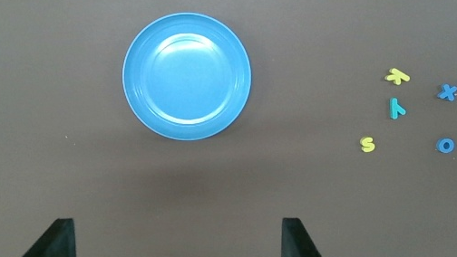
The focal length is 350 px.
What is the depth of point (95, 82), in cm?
56.5
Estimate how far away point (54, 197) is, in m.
0.584
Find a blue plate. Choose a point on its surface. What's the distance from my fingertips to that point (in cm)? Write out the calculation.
Where the fingertips would meet: pixel (179, 226), depth ≈ 16.4 cm
Blue plate: pixel (187, 69), depth ≈ 55.5 cm
Forward = object depth − fingertip depth = 55.5 − 16.4 = 39.1 cm
Right of the fingertips ≈ -1.2 cm
Down from the fingertips ≈ -10.1 cm
Distance = √(forward² + right² + down²) = √(39.1² + (-1.2)² + (-10.1)²) = 40.4 cm
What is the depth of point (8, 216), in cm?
58.7
